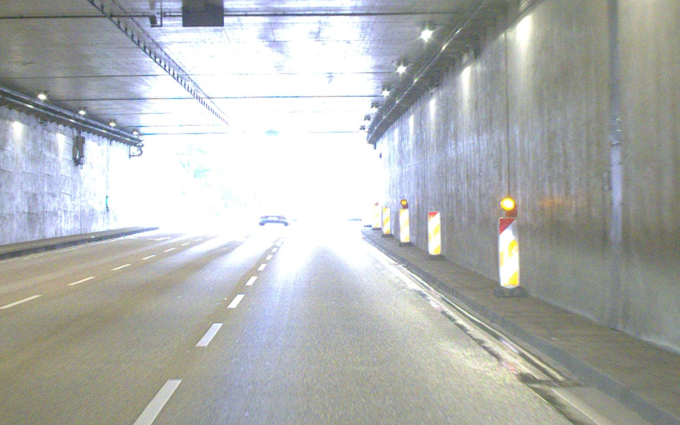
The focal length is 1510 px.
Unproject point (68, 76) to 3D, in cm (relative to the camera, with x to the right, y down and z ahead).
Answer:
(-789, -392, 4377)

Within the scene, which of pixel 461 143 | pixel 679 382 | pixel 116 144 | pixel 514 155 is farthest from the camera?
pixel 116 144

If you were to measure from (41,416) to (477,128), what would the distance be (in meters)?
22.0

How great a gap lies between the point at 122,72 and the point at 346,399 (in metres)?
31.9

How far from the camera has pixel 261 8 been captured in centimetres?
2827

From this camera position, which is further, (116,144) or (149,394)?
(116,144)

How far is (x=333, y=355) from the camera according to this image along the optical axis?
1499 cm

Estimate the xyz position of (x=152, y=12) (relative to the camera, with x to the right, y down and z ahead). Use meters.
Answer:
(-3.58, -3.81, 28.88)

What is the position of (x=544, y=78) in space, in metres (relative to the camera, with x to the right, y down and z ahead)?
(3.02, -1.97, 22.39)

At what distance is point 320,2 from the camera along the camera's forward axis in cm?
2761

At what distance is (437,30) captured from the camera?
1214 inches

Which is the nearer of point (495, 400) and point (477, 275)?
point (495, 400)

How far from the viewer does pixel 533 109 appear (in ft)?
77.4

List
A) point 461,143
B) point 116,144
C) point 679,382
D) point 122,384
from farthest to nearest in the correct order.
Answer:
point 116,144 → point 461,143 → point 122,384 → point 679,382

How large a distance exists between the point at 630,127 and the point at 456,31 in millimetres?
16774

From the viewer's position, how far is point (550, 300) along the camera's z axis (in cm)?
2153

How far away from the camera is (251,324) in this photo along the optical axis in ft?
62.4

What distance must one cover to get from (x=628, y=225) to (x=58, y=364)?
631 cm

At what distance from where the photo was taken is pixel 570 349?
14.4 meters

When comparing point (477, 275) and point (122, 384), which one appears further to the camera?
point (477, 275)

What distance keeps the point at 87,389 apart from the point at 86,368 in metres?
1.58

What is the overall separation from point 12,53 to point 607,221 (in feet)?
74.3

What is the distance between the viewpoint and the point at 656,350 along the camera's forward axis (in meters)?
14.1
